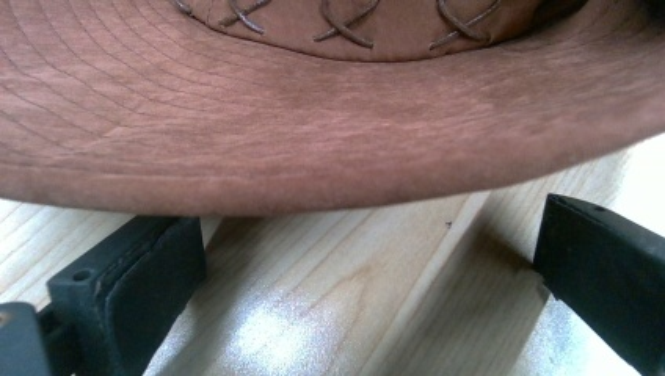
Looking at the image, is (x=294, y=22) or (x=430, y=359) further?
(x=294, y=22)

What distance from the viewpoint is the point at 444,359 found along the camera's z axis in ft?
0.30

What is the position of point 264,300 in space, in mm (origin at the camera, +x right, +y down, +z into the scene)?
(-20, 33, 99)

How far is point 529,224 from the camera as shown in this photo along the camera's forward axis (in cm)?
10.8

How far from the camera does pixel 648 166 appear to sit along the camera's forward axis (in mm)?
117

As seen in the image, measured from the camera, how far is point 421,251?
10.5cm

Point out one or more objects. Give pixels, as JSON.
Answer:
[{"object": "brim", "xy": [314, 133]}]

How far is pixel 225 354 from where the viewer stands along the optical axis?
93 millimetres

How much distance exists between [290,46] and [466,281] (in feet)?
0.32

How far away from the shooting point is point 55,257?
4.19 inches

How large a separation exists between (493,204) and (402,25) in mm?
68

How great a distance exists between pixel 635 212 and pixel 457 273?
6.4 centimetres

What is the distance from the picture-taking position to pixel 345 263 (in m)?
0.10

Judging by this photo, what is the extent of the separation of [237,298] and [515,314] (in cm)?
8.0

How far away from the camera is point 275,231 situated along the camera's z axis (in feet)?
0.36

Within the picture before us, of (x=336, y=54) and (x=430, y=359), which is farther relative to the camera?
(x=336, y=54)

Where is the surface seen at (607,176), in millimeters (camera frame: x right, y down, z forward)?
(94, -4, 115)
